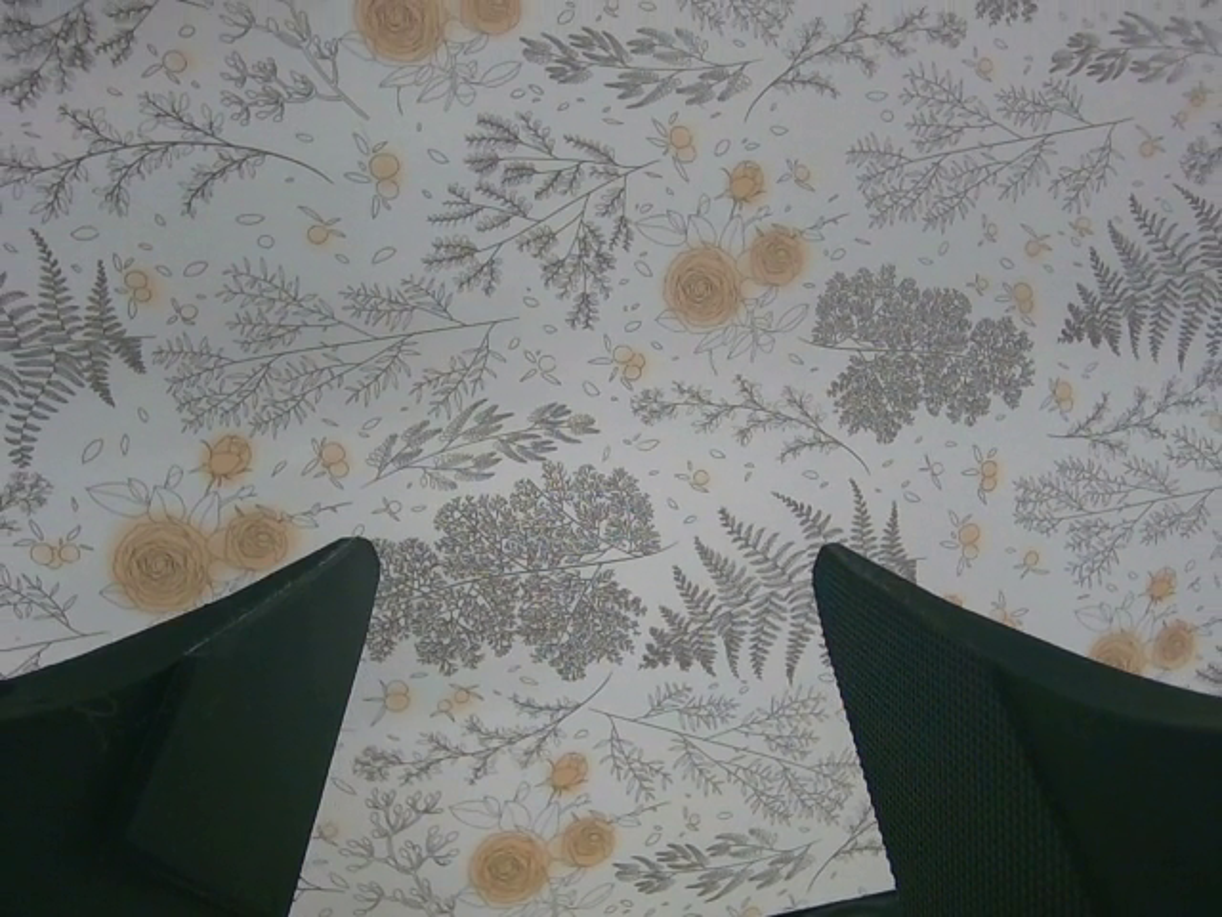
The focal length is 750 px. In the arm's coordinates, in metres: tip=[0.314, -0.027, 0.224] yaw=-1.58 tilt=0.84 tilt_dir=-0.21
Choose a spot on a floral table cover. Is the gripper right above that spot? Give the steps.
Floral table cover: at (604, 306)
Spot straight below the gripper: (501, 476)
Gap right in the picture: about 0.049 m
Gap up in the picture: about 0.080 m
Picture right, in the arm's axes = (cos(yaw), sin(yaw)) = (cos(-1.58), sin(-1.58)) = (-0.009, -1.000)
Picture up, in the arm's axes = (-sin(yaw), cos(yaw)) = (1.000, -0.009)
Move = gap right * picture right + gap up * picture up = 0.049 * (-0.009, -1.000) + 0.080 * (1.000, -0.009) = (0.080, -0.050) m
Goal = tip + move = (0.314, -0.027) + (0.080, -0.050) = (0.394, -0.077) m
Distance to move = sqrt(0.080^2 + (-0.050)^2) = 0.094 m
Lined up (within 0.02 m)? 0.094 >= 0.02, so no
